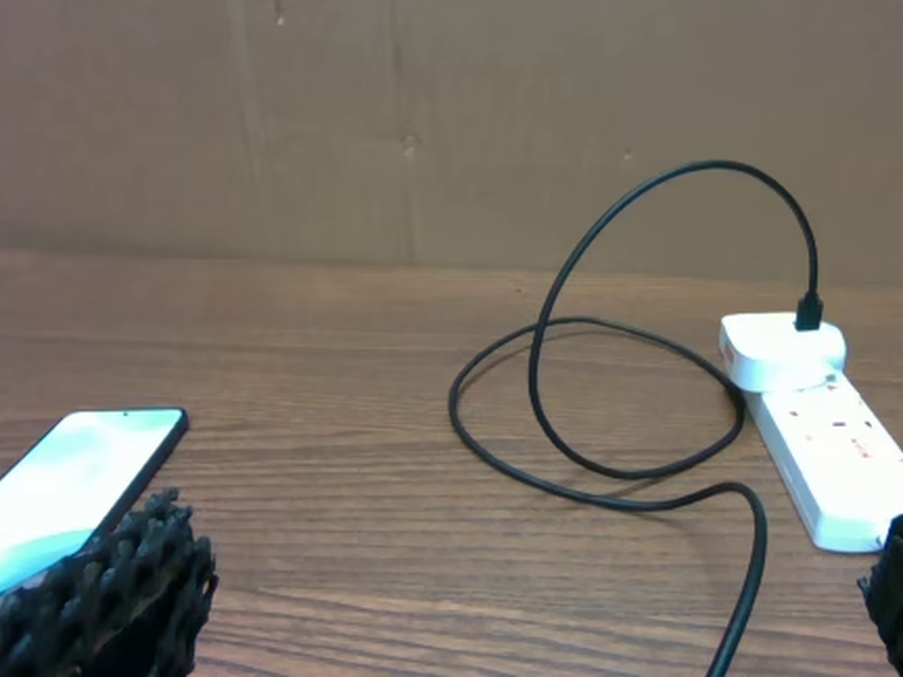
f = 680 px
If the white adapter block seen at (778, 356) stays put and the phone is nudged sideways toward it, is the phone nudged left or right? right
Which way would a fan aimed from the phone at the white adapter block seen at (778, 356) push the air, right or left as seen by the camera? right
